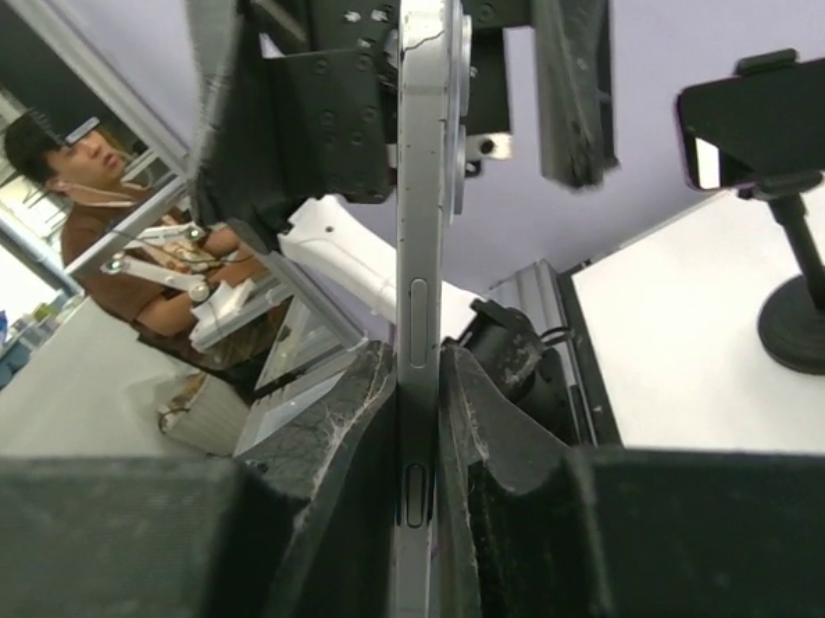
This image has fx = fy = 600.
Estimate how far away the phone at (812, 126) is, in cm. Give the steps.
Physical size: about 6.8 cm
Edges: (800, 63), (822, 171)
Size in the image = sqrt((822 - 800)^2 + (171 - 63)^2) = 110 px
Depth = focal length * physical size / size in the image = 600 * 6.8 / 110 = 37.1 cm
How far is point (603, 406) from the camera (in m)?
0.58
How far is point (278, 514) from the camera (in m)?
0.04
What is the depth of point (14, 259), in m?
2.79
